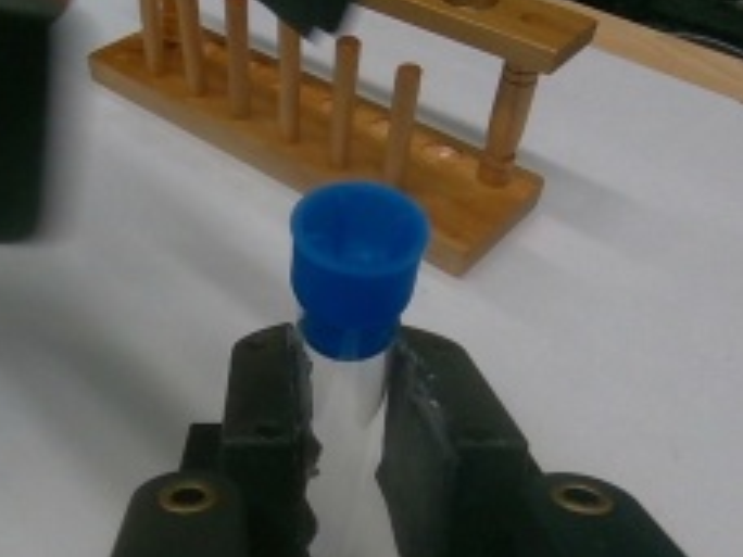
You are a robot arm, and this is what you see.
Q1. I'd like to know the width of the blue cap.
A) 0.049 m
B) 0.012 m
C) 0.025 m
A1. B

Q2. So how far away from us is the blue cap in this picture?
A) 0.128 m
B) 0.071 m
A2. B

